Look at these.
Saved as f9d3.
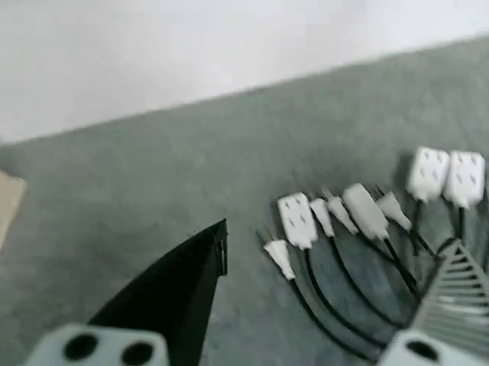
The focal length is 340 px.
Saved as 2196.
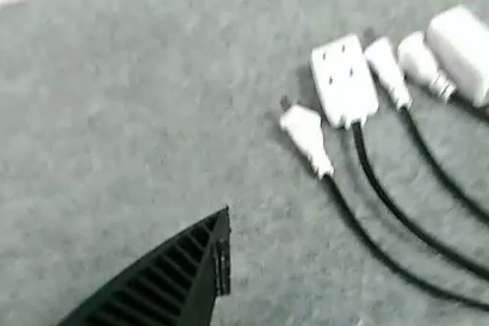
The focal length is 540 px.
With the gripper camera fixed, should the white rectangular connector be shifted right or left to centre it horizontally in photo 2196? Left.
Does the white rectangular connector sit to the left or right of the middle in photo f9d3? Right.
